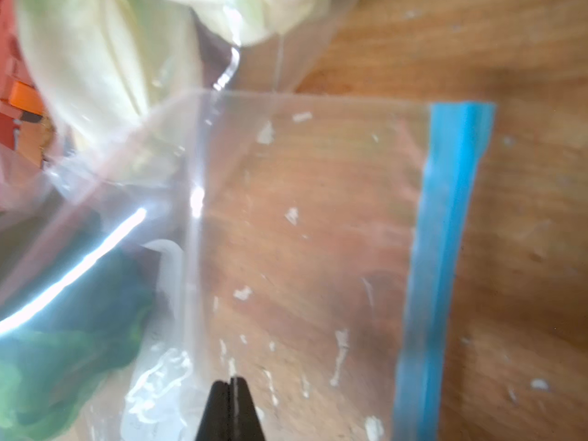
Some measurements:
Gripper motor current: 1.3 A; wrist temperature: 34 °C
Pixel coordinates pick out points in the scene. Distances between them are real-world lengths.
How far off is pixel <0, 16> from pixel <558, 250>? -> 64.1 centimetres
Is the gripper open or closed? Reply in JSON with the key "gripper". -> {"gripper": "closed"}
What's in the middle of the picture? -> It is a clear plastic bag.
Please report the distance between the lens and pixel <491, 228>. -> 10.7 centimetres
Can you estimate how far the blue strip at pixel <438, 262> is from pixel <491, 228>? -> 1.7 centimetres
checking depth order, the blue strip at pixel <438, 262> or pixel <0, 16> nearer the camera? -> The blue strip at pixel <438, 262>
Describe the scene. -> A clear plastic bag with a blue strip along one edge lies on a brown wooden surface marked with white flecks. Pale green and white items that look like vegetables are in clear plastic at the top left, with something green under plastic at the lower left and some orange at the left edge. The dark tips of a gripper show at the bottom.
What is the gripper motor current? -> 1.3 A
